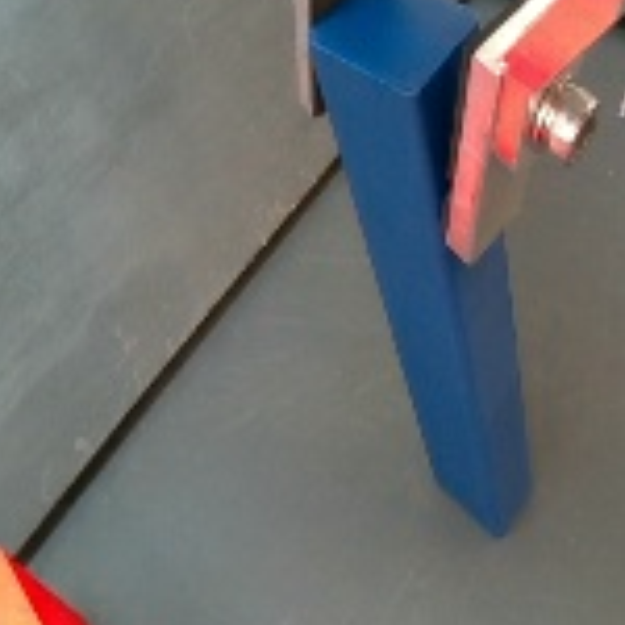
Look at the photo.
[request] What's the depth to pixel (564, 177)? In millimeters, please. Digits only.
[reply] 292
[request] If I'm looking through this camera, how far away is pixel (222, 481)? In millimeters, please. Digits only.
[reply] 280
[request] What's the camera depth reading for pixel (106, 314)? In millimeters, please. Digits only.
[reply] 306
